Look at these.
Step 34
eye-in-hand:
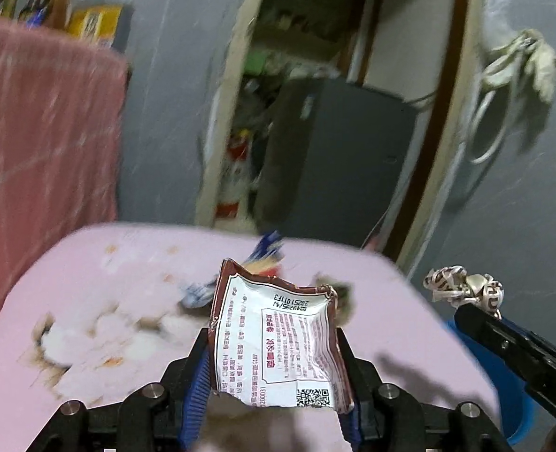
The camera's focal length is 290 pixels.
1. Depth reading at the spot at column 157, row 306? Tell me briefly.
Somewhere near 22.0 cm.
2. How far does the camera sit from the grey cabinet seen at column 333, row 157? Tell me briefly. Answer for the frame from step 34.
About 112.3 cm.
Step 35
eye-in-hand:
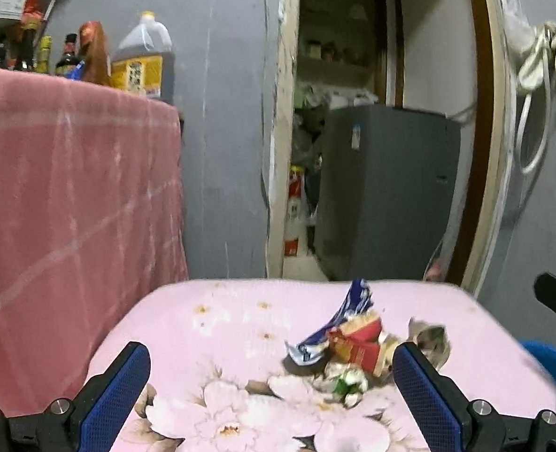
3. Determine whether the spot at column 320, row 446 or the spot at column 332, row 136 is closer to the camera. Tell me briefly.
the spot at column 320, row 446
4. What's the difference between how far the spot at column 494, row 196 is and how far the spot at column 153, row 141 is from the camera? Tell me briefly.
Depth difference is 35.8 cm.
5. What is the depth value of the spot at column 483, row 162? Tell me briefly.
The depth is 78.7 cm.
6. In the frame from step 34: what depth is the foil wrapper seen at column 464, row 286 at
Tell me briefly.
That's 14.8 cm.
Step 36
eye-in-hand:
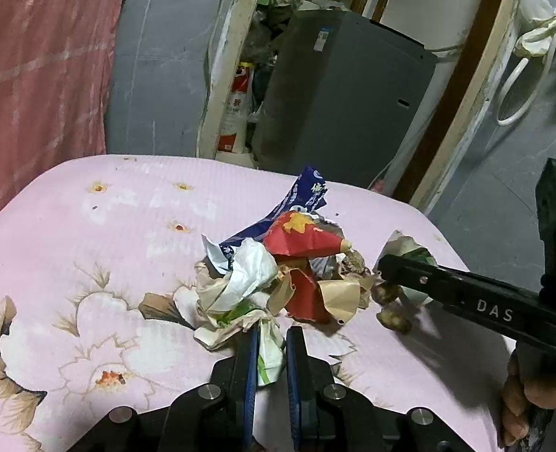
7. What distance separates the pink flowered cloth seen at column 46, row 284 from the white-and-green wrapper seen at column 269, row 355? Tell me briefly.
Straight line: 12.0 cm.
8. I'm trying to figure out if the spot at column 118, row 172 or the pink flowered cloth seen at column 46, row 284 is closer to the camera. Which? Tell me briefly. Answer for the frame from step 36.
The pink flowered cloth seen at column 46, row 284.
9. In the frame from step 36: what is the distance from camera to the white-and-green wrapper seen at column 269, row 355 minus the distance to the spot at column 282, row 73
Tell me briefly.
I'd say -108.5 cm.
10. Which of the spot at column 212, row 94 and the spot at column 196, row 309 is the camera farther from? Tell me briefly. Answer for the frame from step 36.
The spot at column 212, row 94.
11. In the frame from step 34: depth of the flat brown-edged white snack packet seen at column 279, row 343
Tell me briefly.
10.0 cm from the camera.
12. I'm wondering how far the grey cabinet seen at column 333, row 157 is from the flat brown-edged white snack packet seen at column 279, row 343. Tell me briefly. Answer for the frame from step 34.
That's roughly 109.4 cm.
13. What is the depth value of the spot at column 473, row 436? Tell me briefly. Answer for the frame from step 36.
It's 10.8 cm away.
